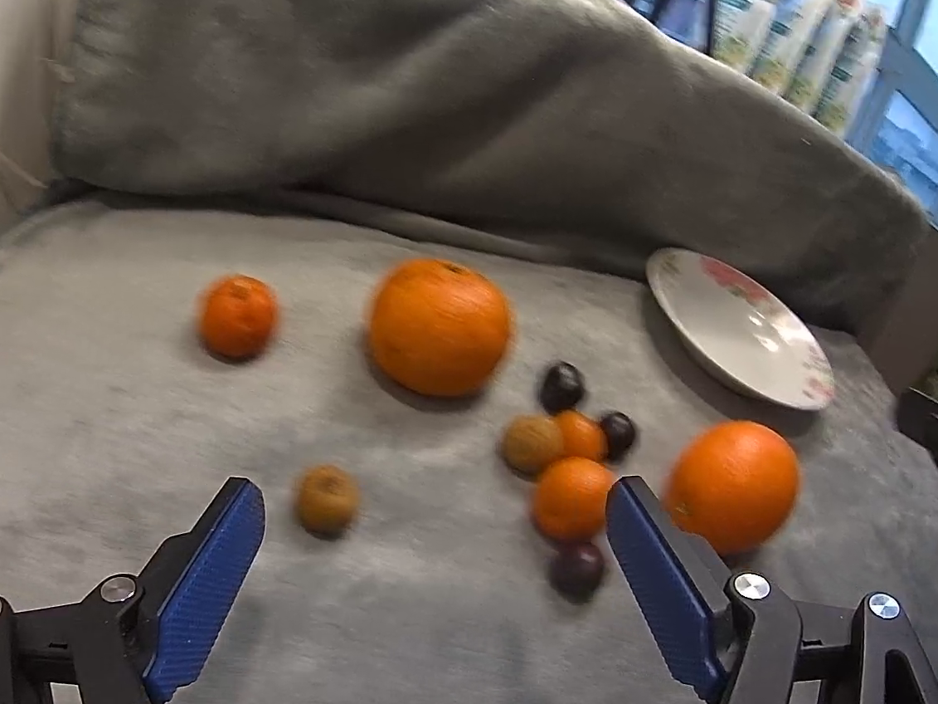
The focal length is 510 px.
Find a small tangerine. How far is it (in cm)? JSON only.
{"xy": [237, 315], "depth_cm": 23.0}
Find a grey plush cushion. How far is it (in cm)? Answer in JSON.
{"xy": [32, 459], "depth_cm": 16.3}
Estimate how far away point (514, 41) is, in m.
0.275
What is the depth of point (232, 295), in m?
0.232
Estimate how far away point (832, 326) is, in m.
0.458
